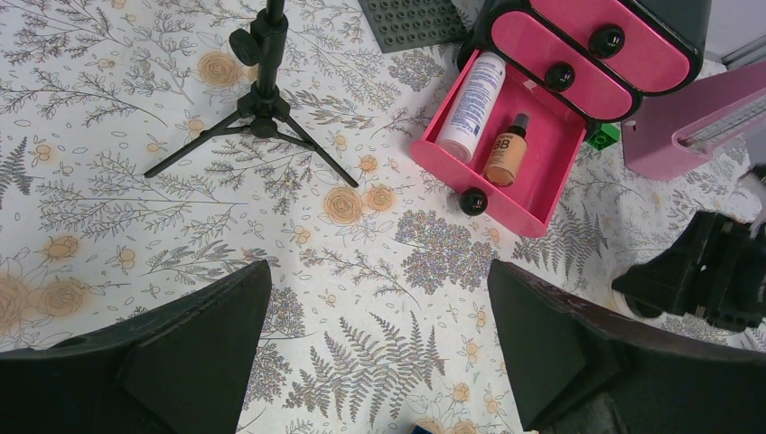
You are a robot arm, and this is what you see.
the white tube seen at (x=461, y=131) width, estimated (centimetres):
4
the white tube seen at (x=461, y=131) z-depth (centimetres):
40
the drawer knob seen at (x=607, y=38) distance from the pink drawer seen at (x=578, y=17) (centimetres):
3
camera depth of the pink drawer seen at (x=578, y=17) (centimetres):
36
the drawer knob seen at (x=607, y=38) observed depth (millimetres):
353
